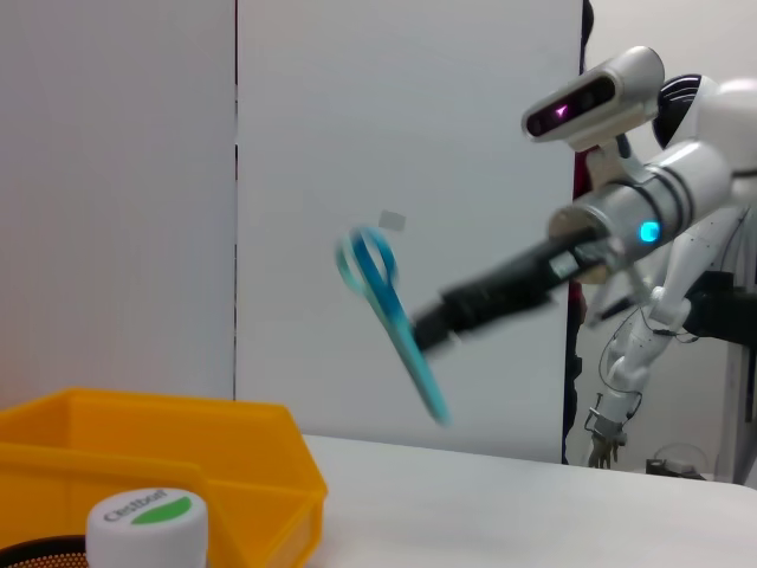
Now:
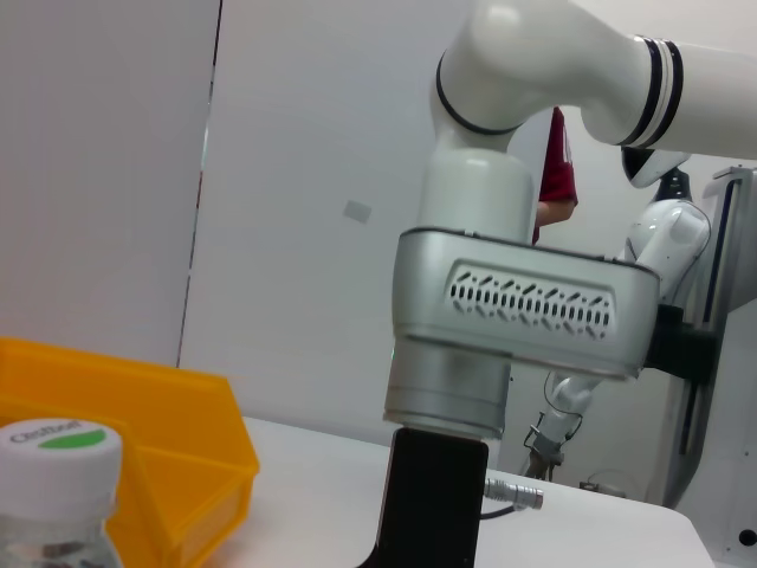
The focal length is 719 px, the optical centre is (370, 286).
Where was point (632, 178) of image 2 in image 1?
[665, 146]
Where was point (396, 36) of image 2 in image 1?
[411, 43]
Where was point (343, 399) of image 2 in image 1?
[399, 408]
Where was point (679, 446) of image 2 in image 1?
[745, 414]
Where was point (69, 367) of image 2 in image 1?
[135, 411]
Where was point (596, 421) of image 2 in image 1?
[656, 397]
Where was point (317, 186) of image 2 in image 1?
[350, 201]
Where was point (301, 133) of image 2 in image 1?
[328, 151]
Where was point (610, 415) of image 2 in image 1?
[670, 389]
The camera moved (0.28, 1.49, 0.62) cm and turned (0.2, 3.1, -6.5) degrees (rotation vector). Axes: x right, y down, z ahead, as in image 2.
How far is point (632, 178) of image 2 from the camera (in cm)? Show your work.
Same point in image 1: (665, 146)
Lens distortion: small
Corrected for the turn = (665, 146) rotated by (-0.2, -3.1, 6.5) degrees = (634, 183)
Shift in y = 183 - 178 = 5 px, too small to triangulate
Depth by eye ~ 208.0 cm
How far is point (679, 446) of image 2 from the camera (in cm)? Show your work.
Same point in image 1: (745, 414)
Lens distortion: small
Corrected for the turn = (745, 414) rotated by (-0.2, -3.1, 6.5) degrees = (681, 452)
Shift in y = 452 - 446 = 6 px, too small to triangulate
Depth by eye ~ 191.5 cm
